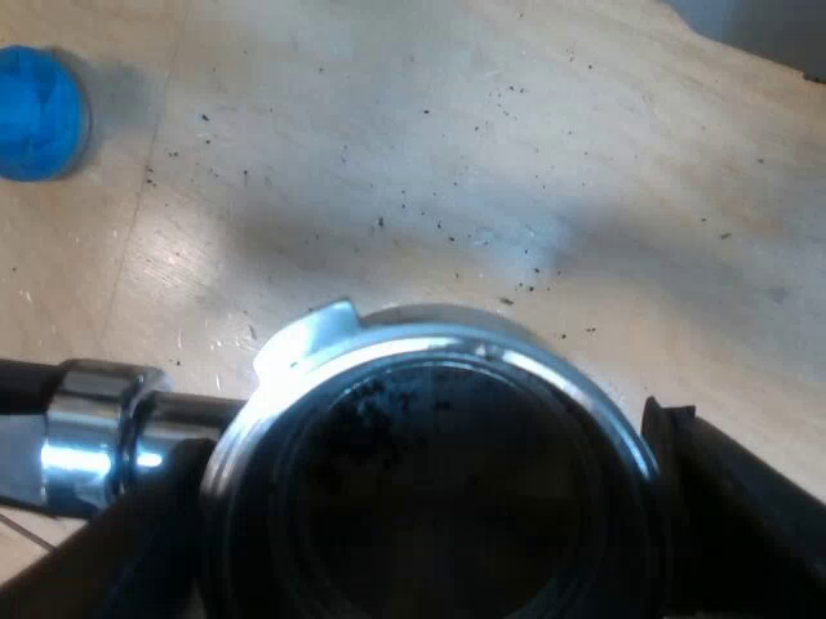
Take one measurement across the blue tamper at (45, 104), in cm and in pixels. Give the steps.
Actual size ≈ 4.8 cm
Edge pixels: (45, 49), (45, 179)
Size in pixels = 179 − 49 = 130 px
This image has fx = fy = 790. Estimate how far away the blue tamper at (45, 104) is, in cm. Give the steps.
Distance from the camera = focal length × actual size / size in pixels = 790 × 4.8 / 130 = 29.2 cm
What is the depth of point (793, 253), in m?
0.242
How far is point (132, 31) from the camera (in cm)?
29.6
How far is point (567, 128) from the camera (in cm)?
25.7
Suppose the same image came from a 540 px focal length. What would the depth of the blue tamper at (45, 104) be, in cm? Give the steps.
Distance from the camera = focal length × actual size / size in pixels = 540 × 4.8 / 130 = 19.9 cm
